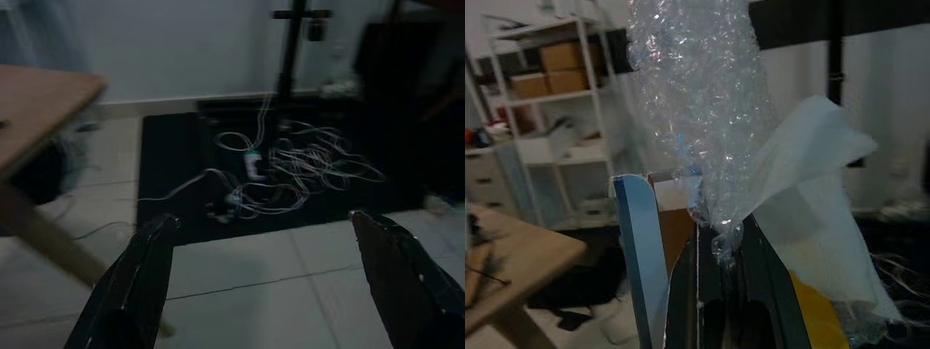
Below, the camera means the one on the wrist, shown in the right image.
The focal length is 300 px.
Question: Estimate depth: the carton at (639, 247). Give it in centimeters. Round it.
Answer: Roughly 11 centimeters.

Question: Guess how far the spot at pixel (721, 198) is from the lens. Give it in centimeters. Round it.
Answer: Approximately 9 centimeters.

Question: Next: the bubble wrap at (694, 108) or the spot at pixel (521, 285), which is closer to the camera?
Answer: The bubble wrap at (694, 108), I think.

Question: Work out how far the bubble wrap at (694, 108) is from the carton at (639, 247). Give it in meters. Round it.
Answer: Just about 0.06 meters.

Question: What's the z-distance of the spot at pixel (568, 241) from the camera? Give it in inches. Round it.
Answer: About 25 inches from the camera.

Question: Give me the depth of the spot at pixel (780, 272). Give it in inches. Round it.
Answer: I'd say 3 inches.

